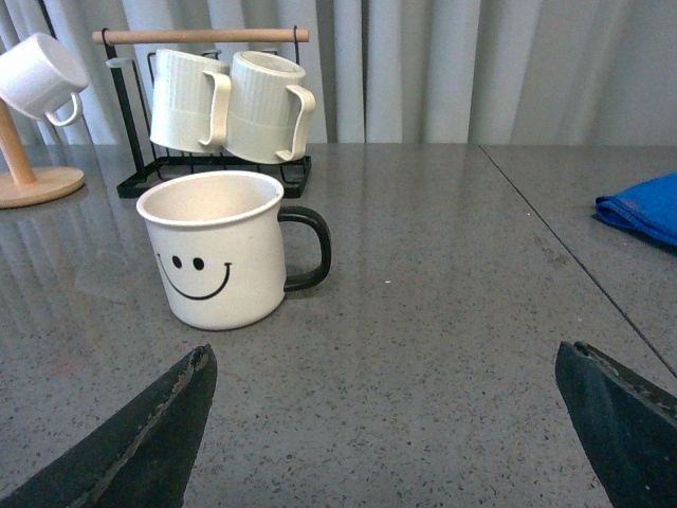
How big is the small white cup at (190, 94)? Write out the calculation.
Real size ≈ 9.6 cm
Edges: (185, 150), (194, 55)
Size in the image = sqrt((194 - 185)^2 + (150 - 55)^2) = 95 px
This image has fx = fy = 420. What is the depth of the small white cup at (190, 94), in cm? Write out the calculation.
Depth = focal length * real size / size in the image = 420 * 9.6 / 95 = 42.4 cm
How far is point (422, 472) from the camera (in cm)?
20.1
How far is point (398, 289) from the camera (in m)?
0.334
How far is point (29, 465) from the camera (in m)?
0.205
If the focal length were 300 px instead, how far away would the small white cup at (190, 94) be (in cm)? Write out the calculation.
Depth = focal length * real size / size in the image = 300 * 9.6 / 95 = 30.3 cm
